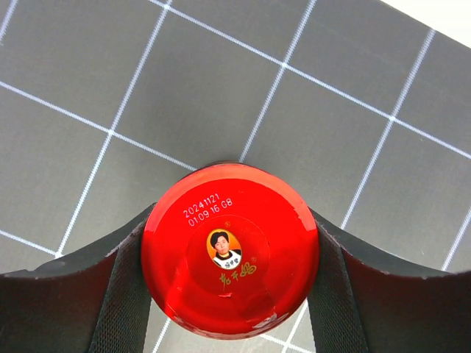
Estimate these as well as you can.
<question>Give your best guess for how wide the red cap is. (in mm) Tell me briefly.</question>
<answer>Approximately 64 millimeters.</answer>
